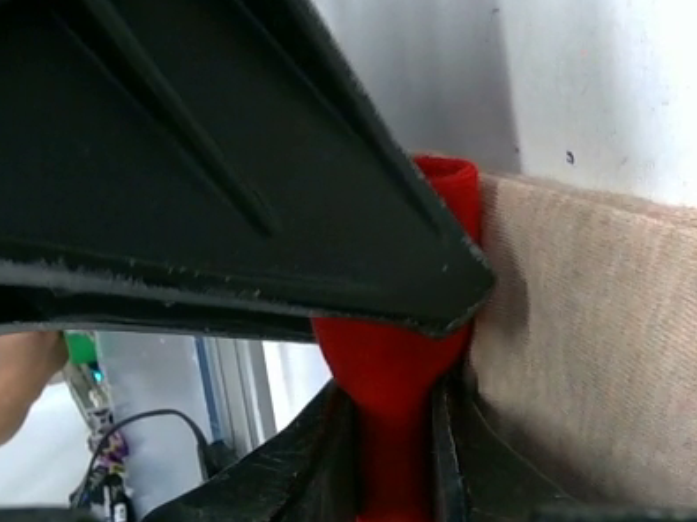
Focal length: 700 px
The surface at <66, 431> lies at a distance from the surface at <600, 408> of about 170.1 centimeters.
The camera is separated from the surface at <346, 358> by 12.6 centimeters.
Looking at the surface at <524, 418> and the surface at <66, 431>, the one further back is the surface at <66, 431>.
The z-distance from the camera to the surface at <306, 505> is 8.3 centimeters.
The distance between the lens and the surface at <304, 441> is 10.2 centimeters.
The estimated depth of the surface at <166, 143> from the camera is 9.6 centimeters.
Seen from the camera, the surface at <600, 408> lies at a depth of 10.9 centimeters.
